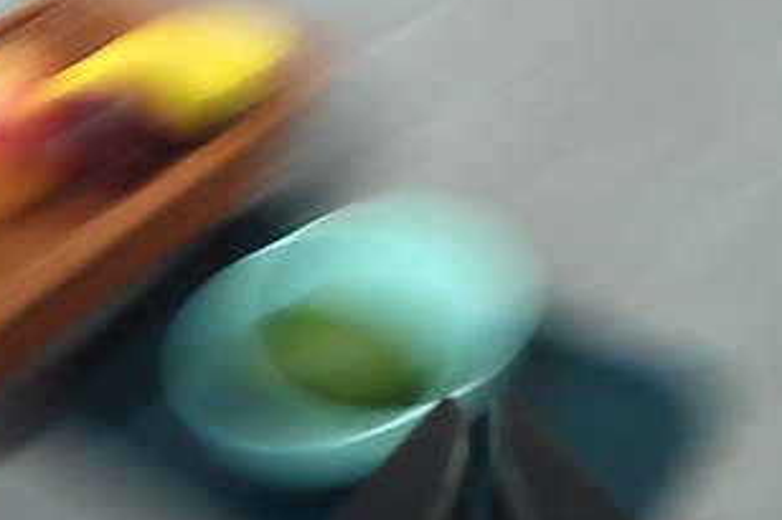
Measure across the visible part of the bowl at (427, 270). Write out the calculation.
Physical size ≈ 18.1 cm
Edges: (188, 428), (524, 249)
Apparent size = √((524 - 188)² + (428 - 249)²) = 381 px
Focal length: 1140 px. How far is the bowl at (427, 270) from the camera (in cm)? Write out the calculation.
Distance = focal length · physical size / apparent size = 1140 · 18.1 / 381 = 54.2 cm
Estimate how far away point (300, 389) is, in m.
0.45
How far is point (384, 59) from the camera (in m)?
0.71
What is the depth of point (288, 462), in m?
0.47
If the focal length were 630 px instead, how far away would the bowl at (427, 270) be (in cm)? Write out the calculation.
Distance = focal length · physical size / apparent size = 630 · 18.1 / 381 = 29.9 cm
